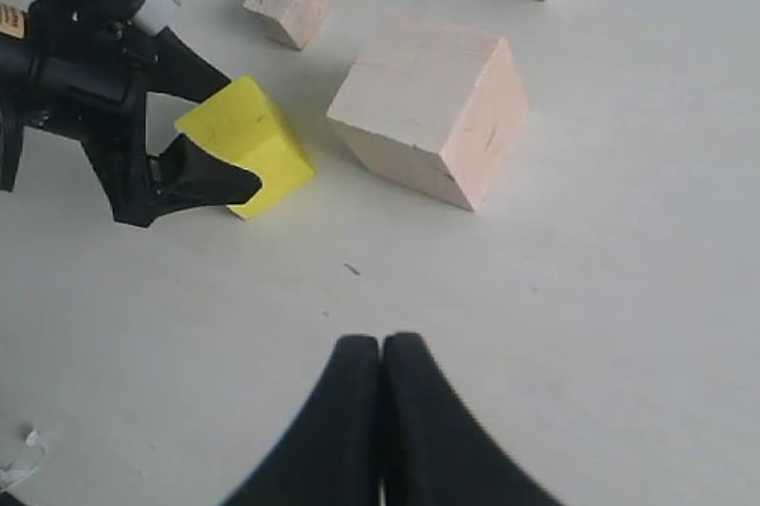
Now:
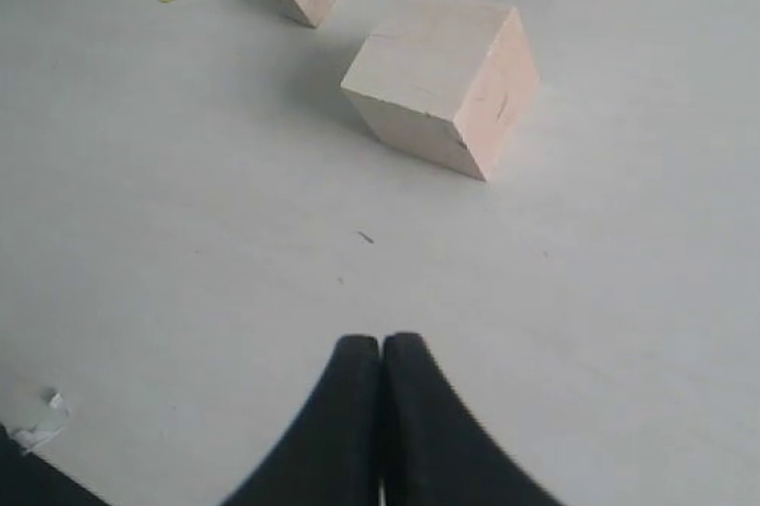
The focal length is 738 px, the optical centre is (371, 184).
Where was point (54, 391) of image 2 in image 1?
[30, 428]
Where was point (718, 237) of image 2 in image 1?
[713, 274]
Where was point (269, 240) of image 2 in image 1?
[253, 271]
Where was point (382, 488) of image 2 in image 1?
on the gripper
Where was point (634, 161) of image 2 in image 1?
[627, 193]
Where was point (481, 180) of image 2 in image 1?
[469, 211]
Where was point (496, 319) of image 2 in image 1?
[486, 356]
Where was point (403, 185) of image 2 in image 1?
[390, 215]
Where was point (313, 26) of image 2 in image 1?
[298, 48]
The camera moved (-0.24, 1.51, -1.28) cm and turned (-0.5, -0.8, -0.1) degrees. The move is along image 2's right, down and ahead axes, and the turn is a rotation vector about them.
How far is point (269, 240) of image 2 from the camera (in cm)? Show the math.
Match in image 1: (253, 271)
Lens distortion: small
Without the rotation = (253, 271) rotated by (0.5, 0.8, 0.1) degrees = (264, 264)
Disparity in y = 264 - 240 = 24 px
Pixels from centre = 264 - 184 = 80 px
Depth = (focal length × move down - pixels from centre × move ahead) / disparity = (738 × 1.51 - 80 × (-1.28)) / 24 = (1114.38 - (-102.4)) / 24 = 1216.78 / 24 = 50.7 cm
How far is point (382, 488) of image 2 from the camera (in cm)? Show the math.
Match in image 1: it moves with the camera, so can't triangulate
Depth by eye ≈ 10.9 cm
